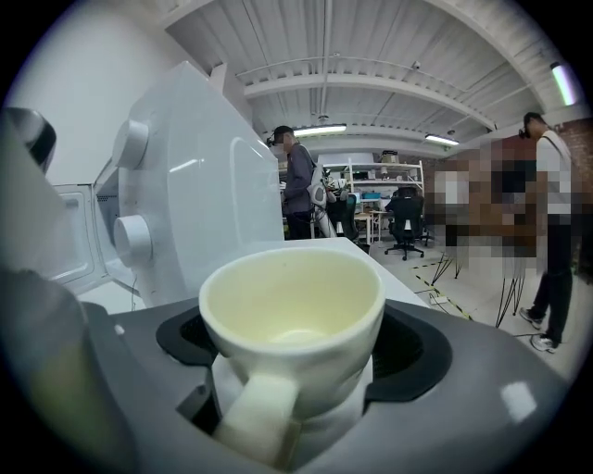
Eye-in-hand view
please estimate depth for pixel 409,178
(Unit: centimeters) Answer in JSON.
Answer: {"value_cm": 298.2}
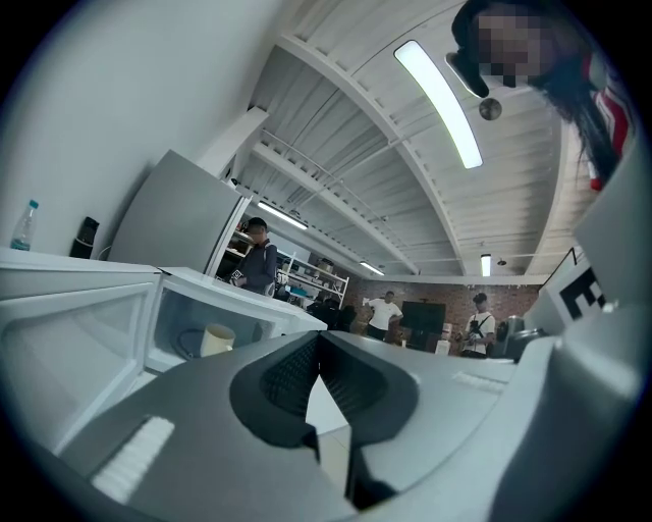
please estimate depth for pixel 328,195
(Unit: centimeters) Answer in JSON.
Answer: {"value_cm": 255.8}
